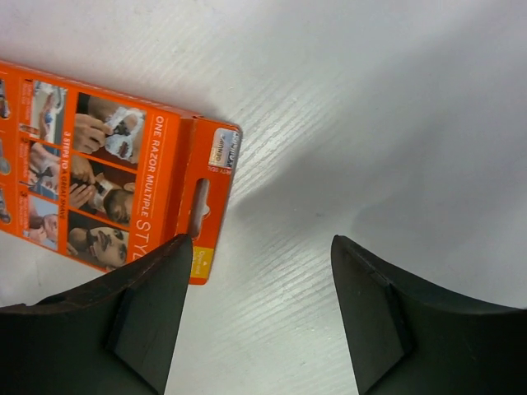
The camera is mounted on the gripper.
Prompt: Does the extended centerline of the gripper come within 2 inches of the orange box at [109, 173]?
Response: no

Prompt: Is the gripper going to be short of the orange box even after moving 2 inches in the direction it points?
Response: no

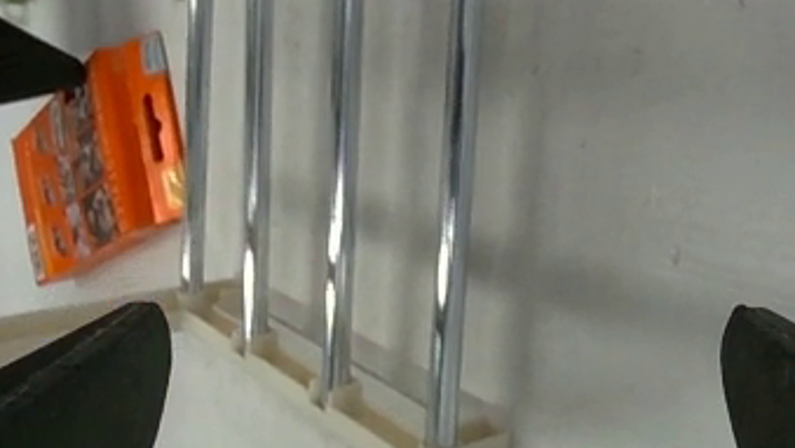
Prompt: Is the gripper going to be short of the orange box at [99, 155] even after moving 21 inches in the direction it points?
Response: no

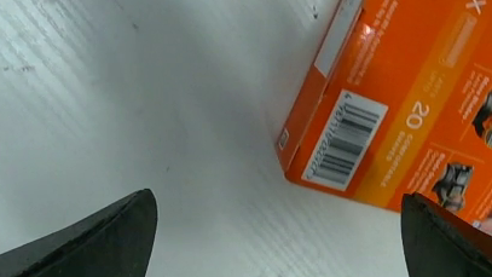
Prompt: Is the gripper going to be short of the box at [469, 85] even after moving 4 inches in the direction it points?
Response: no

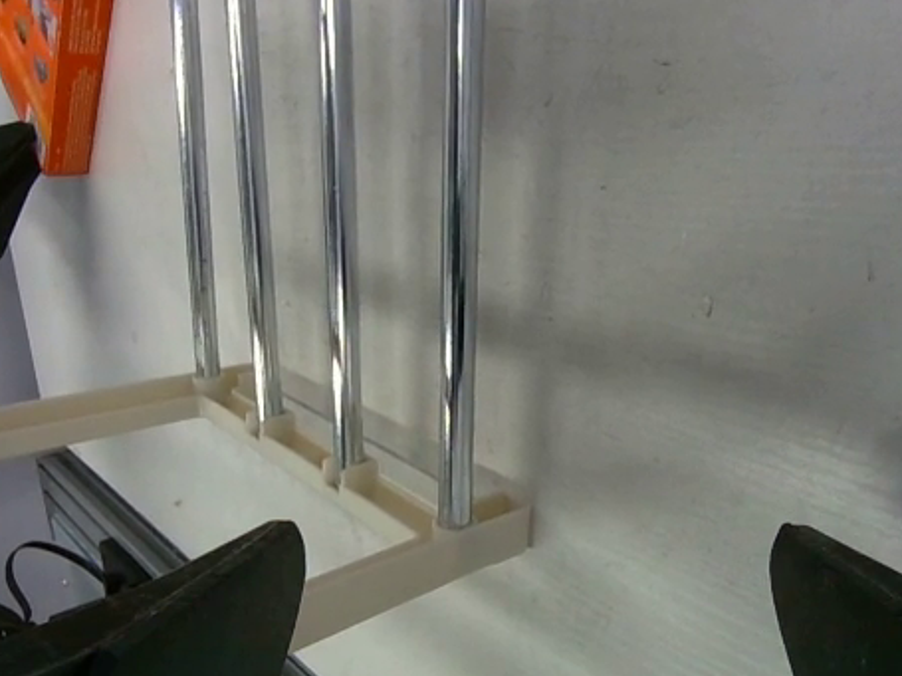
Prompt: Is the gripper going to be short of the orange box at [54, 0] even after moving 9 inches in the direction it points?
Response: yes

